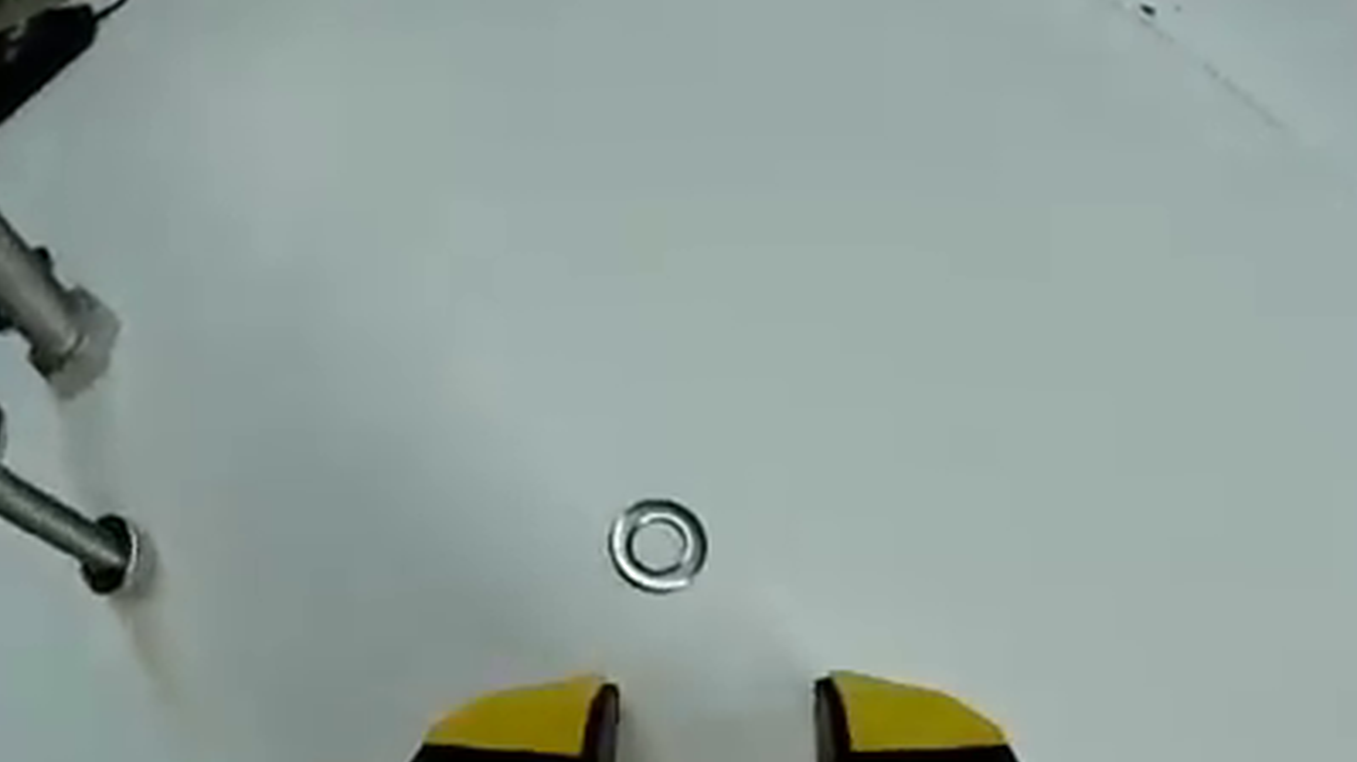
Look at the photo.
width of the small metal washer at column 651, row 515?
I'd put it at 2 centimetres.
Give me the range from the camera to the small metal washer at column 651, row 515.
It's roughly 15 centimetres from the lens.
